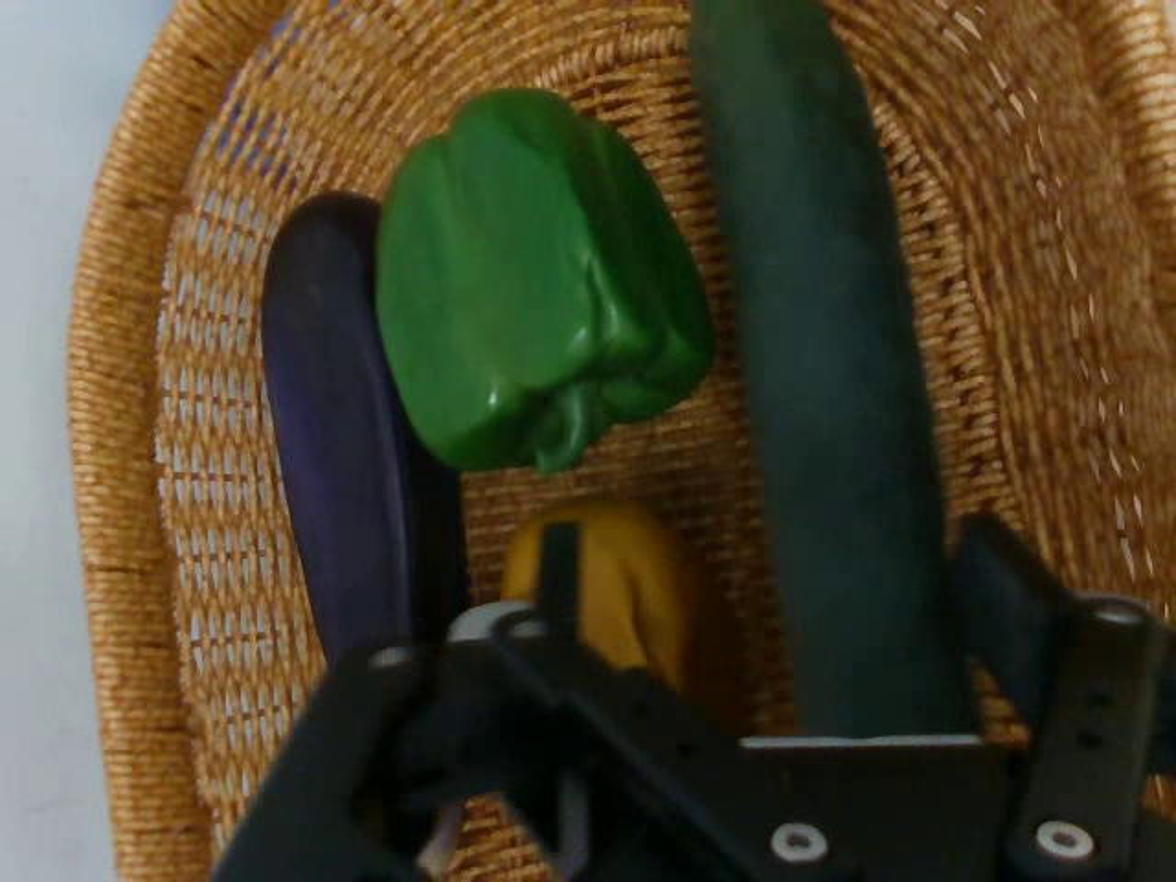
Operator: In this image, is the green pepper near (535, 276) narrower than 4 cm?
A. No B. Yes
Robot: A
Operator: Which sits further from the lens, the green pepper near (535, 276) or the dark purple eggplant near (340, 462)?
A. the green pepper B. the dark purple eggplant
Robot: B
